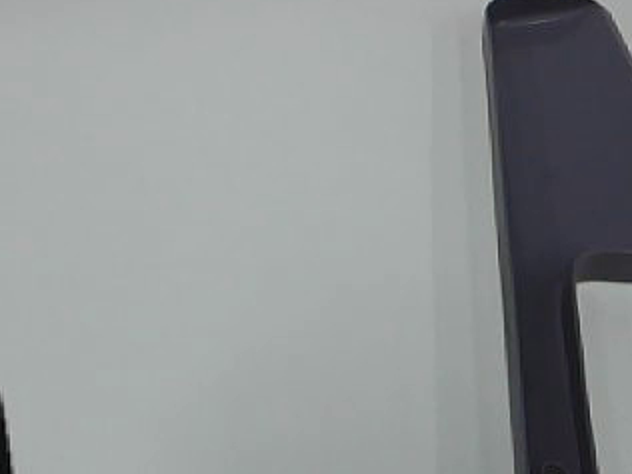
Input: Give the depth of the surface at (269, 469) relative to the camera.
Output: 14.8in
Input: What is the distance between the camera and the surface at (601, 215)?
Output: 17.7in
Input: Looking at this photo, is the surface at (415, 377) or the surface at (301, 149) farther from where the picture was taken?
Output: the surface at (301, 149)
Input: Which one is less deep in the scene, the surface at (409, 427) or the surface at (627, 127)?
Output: the surface at (409, 427)
